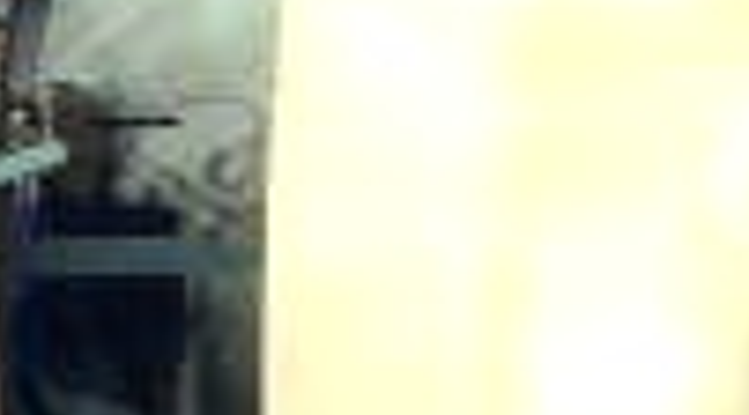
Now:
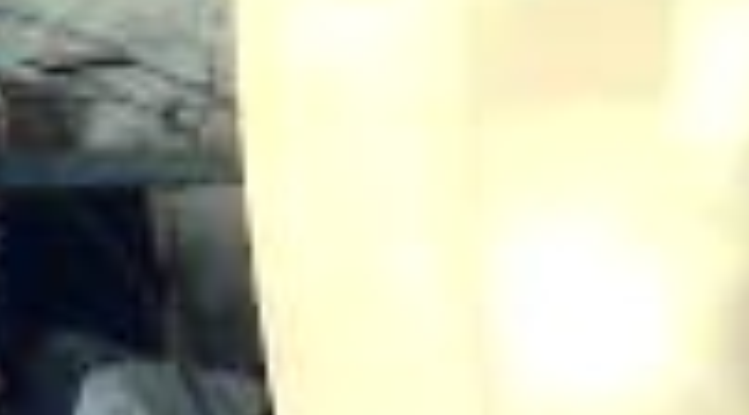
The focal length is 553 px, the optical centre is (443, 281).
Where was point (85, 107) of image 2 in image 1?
[132, 133]
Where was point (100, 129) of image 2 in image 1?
[143, 164]
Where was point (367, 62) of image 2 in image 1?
out of view
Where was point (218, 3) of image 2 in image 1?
[273, 67]
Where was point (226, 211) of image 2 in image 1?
[256, 279]
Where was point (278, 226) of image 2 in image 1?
out of view
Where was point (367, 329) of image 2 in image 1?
out of view
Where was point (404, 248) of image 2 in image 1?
out of view
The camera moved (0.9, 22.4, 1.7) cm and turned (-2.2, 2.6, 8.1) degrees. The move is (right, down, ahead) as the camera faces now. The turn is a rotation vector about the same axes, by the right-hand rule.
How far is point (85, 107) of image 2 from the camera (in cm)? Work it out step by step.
In image 1: (132, 133)
Lens distortion: too large to triangulate
Depth by eye ~ 204.0 cm
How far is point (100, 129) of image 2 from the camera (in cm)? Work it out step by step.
In image 1: (143, 164)
Lens distortion: too large to triangulate
Depth by eye ~ 199.6 cm
